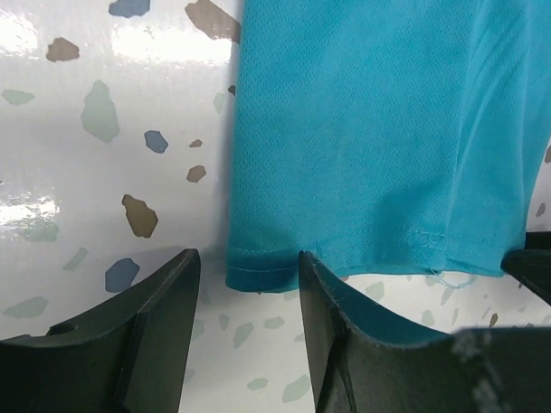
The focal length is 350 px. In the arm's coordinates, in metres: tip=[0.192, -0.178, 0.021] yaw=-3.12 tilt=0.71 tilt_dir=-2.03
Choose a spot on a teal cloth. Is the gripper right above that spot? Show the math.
Teal cloth: at (391, 136)
Spot straight below the gripper: (245, 254)
Offset right in the image ≈ 0.075 m
Offset up in the image ≈ 0.049 m
Image right, in the arm's axes = (cos(yaw), sin(yaw)) = (cos(-3.12), sin(-3.12)) = (-1.000, -0.022)
Image up, in the arm's axes = (-sin(yaw), cos(yaw)) = (0.022, -1.000)
Move = offset right × image right + offset up × image up = 0.075 × (-1.000, -0.022) + 0.049 × (0.022, -1.000) = (-0.074, -0.051) m
New position = tip + move = (0.192, -0.178) + (-0.074, -0.051) = (0.118, -0.229) m
Length of the move = √((-0.074)² + (-0.051)²) = 0.090 m
Lined up (within 0.02 m)? 0.090 ≥ 0.02, so no
